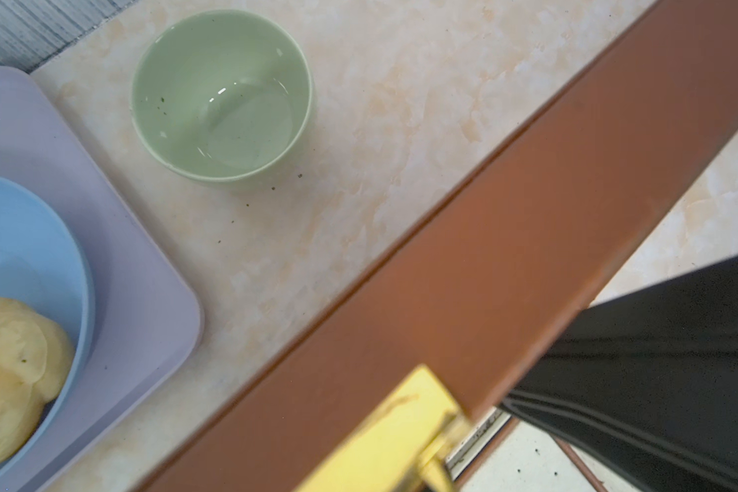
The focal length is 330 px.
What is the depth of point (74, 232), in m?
0.237
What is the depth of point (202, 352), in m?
0.231
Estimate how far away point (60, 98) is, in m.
0.258
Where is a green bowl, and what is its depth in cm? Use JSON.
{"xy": [221, 89], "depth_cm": 24.4}
